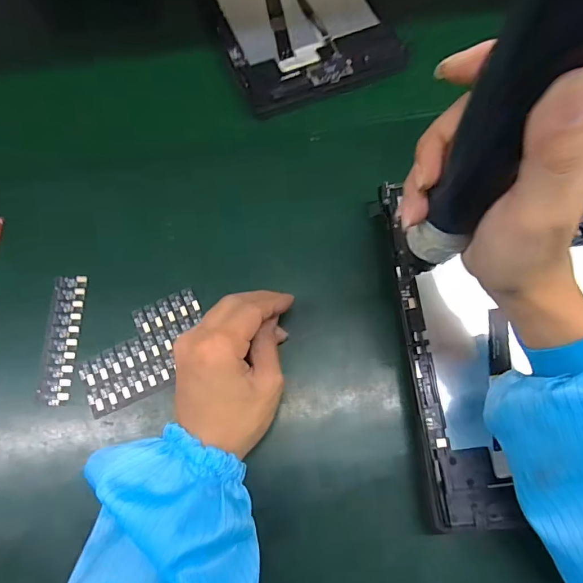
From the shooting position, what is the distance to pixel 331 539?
0.953ft

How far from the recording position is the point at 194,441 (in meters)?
0.26

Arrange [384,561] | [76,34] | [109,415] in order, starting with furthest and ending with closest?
1. [76,34]
2. [109,415]
3. [384,561]

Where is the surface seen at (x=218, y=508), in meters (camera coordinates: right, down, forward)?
(-0.042, 0.125, 0.246)

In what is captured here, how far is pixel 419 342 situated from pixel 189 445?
0.17m

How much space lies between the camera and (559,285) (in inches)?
8.51

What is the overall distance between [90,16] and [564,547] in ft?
3.48

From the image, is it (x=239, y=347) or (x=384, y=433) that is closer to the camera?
(x=239, y=347)

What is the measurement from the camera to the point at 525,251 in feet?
0.64

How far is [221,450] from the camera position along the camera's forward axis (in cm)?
26.0

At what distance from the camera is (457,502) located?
27.1cm

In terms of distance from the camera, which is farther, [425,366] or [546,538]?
[425,366]

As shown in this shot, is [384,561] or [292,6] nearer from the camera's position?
[384,561]

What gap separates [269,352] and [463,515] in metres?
0.16

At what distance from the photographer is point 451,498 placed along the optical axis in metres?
0.27

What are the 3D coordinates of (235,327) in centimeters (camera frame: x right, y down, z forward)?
(-3.4, 2.3, 26.5)

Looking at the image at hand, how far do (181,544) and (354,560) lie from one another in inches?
4.85

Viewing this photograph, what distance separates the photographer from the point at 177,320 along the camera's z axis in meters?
0.34

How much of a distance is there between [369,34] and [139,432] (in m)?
0.40

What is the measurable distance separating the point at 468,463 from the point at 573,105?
0.696 ft

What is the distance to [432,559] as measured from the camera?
28.1cm

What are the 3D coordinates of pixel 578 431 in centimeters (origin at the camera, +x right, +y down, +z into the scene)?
(13.6, 6.7, 21.1)

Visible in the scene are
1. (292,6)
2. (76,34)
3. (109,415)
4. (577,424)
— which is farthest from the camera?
(76,34)
